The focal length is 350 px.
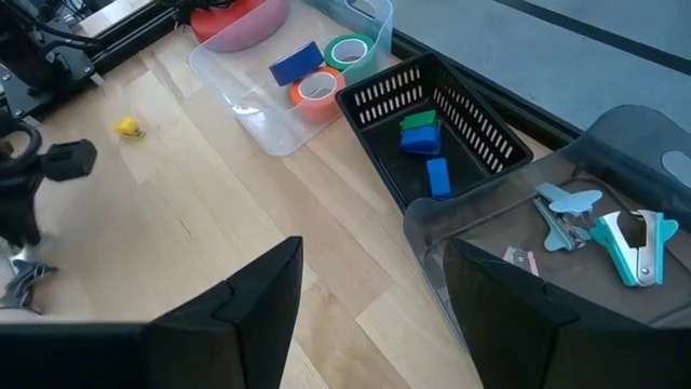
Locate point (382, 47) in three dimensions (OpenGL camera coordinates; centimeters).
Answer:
(4.2, 16.3, -39.2)

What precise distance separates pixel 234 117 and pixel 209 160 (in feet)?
0.216

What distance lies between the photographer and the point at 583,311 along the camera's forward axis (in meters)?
0.063

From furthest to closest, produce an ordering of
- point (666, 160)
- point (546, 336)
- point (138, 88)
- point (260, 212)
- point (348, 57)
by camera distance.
1. point (138, 88)
2. point (348, 57)
3. point (260, 212)
4. point (666, 160)
5. point (546, 336)

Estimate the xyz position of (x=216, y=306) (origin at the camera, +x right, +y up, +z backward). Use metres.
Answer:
(-0.023, -0.021, -0.064)

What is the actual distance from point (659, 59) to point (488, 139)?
5.126ft

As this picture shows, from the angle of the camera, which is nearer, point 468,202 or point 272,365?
point 272,365

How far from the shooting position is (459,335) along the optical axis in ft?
0.880

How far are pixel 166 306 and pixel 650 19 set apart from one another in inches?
78.04

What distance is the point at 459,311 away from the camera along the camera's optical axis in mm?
96

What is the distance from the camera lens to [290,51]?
1.561 feet

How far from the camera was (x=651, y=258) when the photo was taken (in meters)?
0.250

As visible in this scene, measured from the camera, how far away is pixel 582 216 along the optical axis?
0.273 metres

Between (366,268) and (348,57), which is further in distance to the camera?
(348,57)

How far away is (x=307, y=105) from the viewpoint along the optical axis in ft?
1.199

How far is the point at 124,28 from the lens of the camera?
0.550 metres

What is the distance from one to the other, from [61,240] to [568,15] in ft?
6.346
